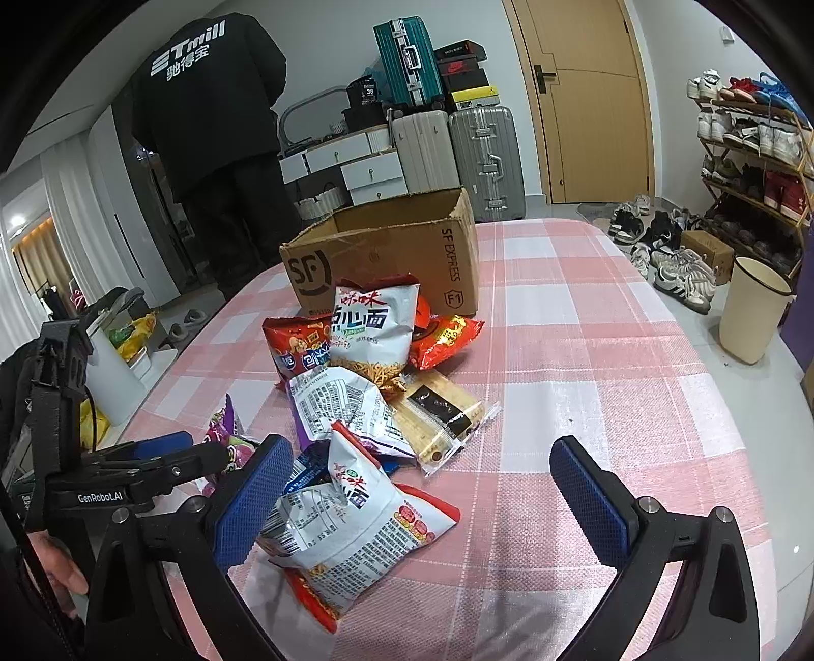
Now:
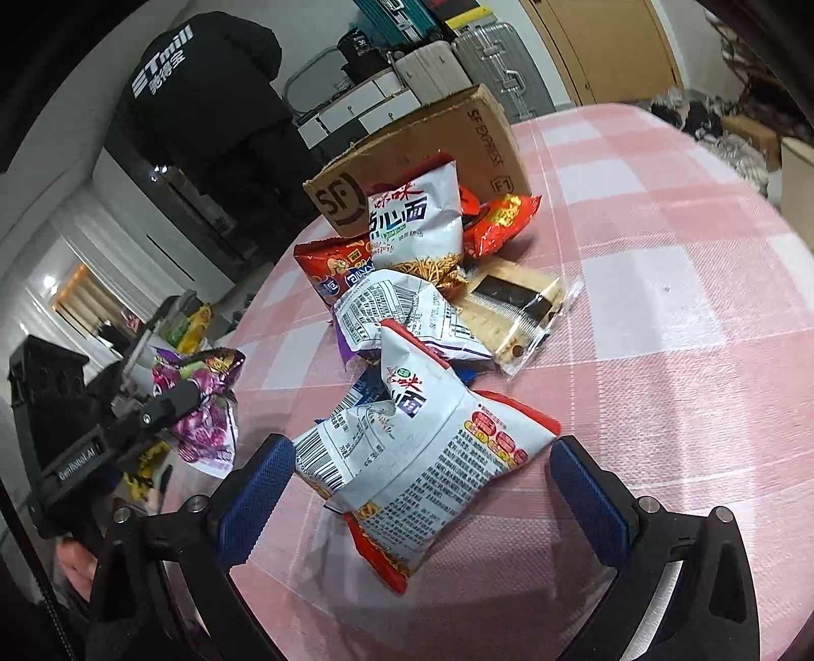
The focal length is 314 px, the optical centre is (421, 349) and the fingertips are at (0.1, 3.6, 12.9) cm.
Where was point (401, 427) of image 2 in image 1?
[351, 515]
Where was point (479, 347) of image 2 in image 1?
[406, 447]
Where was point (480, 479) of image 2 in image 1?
[401, 551]
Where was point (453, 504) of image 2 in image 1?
[381, 568]
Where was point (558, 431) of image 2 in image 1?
[458, 520]
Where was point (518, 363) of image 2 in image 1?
[436, 465]
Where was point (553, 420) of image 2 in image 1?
[456, 512]
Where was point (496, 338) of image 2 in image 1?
[421, 443]
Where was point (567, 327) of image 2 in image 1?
[480, 441]
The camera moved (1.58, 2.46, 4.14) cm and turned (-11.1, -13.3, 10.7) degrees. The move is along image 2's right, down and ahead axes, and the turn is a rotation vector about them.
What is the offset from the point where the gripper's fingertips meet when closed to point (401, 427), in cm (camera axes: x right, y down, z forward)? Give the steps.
Match in image 1: (351, 515)
Lens distortion: too large to triangulate
Depth ≈ 11.1 cm
Right of the camera = (x − centre x) × depth / focal length = (401 − 421) × 11.1 / 314 = -0.7 cm
Down from the camera = (y − centre y) × depth / focal length = (427 − 349) × 11.1 / 314 = 2.8 cm
From the fingertips = (right, down, depth) − fingertips = (-0.7, 2.8, 11.1) − (0.1, 3.6, 12.9) = (-0.8, -0.8, -1.8) cm
If I closed now, would that point be between the fingertips? maybe
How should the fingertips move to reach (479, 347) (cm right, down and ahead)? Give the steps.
Match in image 1: (406, 447)
Lens distortion: too large to triangulate
Depth ≈ 17.5 cm
Right of the camera = (x − centre x) × depth / focal length = (479 − 421) × 17.5 / 314 = 3.2 cm
Down from the camera = (y − centre y) × depth / focal length = (347 − 349) × 17.5 / 314 = -0.1 cm
From the fingertips = (right, down, depth) − fingertips = (3.2, -0.1, 17.5) − (0.1, 3.6, 12.9) = (3.1, -3.7, 4.6) cm
If I closed now, would that point be between the fingertips? no
